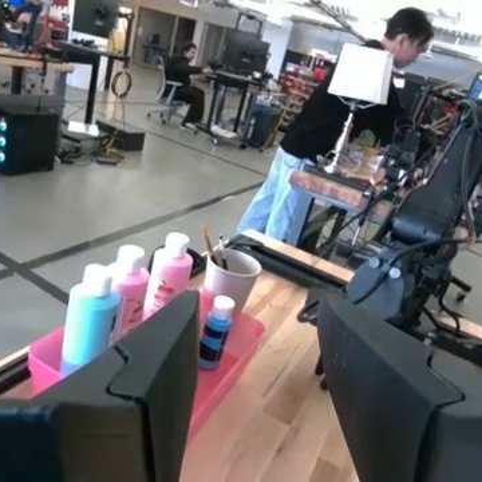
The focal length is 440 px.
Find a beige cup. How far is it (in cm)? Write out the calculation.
Location: (229, 281)
Edge pixels: (206, 268), (251, 288)
Span in the image = sqrt((251 - 206)**2 + (288 - 268)**2) = 49 px
True span ~ 7.3 cm
Distance from the camera = focal length * true span / span in the image = 440 * 7.3 / 49 = 65.6 cm
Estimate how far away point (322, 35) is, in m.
5.096
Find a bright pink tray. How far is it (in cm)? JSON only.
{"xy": [244, 328], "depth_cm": 60.5}
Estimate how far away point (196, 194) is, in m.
4.066
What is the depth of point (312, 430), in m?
0.530
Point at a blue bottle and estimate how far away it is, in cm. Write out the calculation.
Location: (93, 299)
Edge pixels: (65, 318), (114, 326)
Span in the image = sqrt((114 - 65)**2 + (326 - 318)**2) = 50 px
True span ~ 4.9 cm
Distance from the camera = focal length * true span / span in the image = 440 * 4.9 / 50 = 43.1 cm
